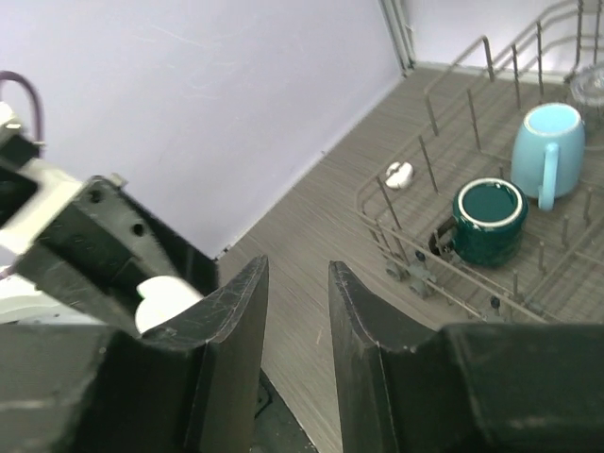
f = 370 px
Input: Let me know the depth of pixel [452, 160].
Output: 64.9 centimeters
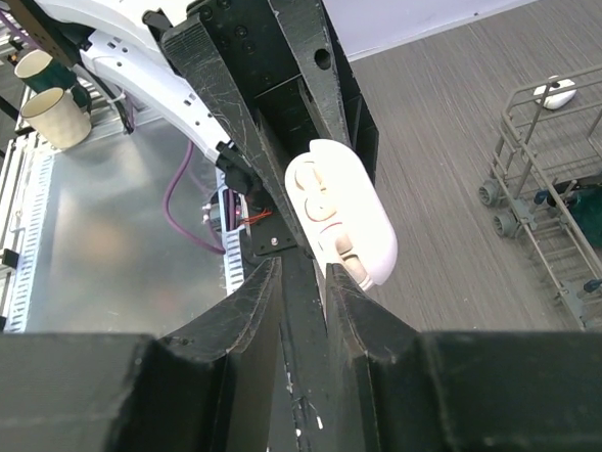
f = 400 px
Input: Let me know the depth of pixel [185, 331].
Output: 8.1 centimeters
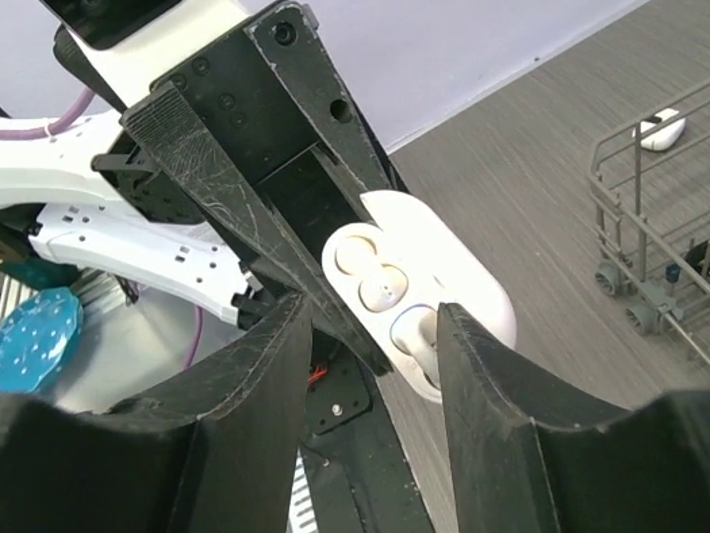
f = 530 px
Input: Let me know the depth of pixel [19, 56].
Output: 60.7 centimeters
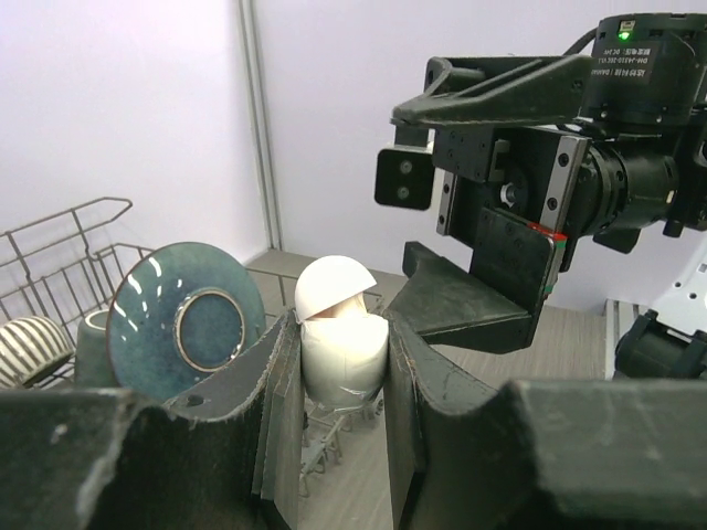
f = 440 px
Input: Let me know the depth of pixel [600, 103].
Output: 23.4 centimeters
